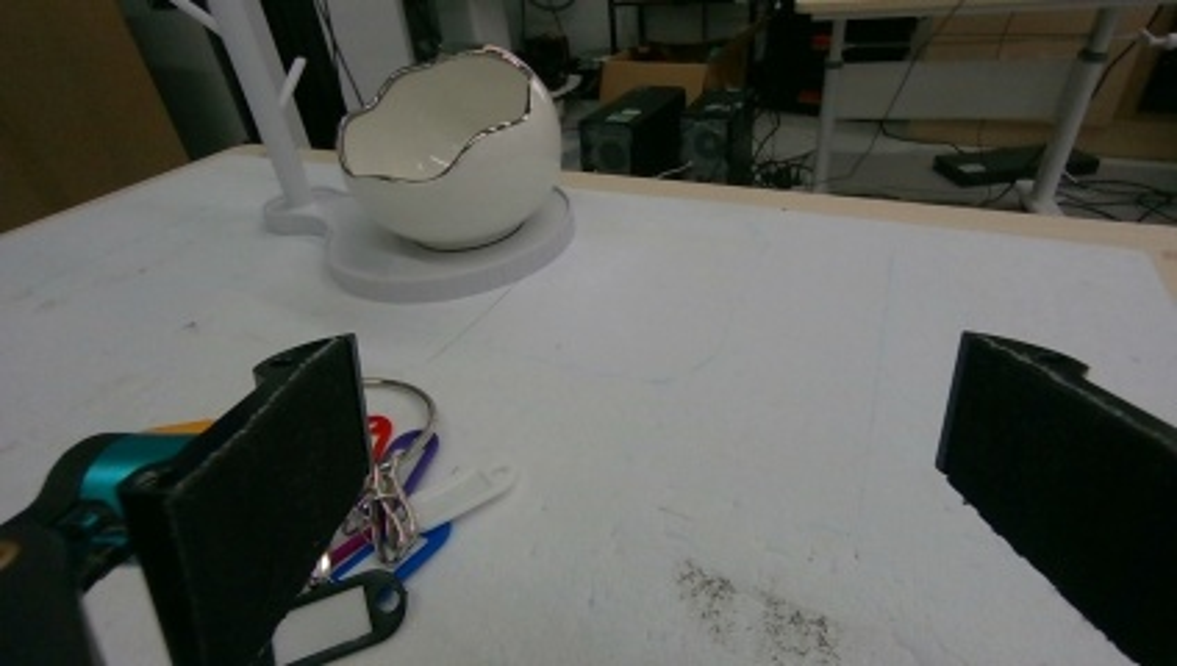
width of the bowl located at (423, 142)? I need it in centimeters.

12.5cm.

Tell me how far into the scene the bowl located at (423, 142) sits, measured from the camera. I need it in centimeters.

40.9cm.

